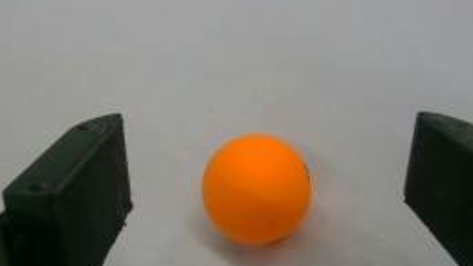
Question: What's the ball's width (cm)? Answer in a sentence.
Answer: Side to side, the width of the ball is about 3.8 cm.

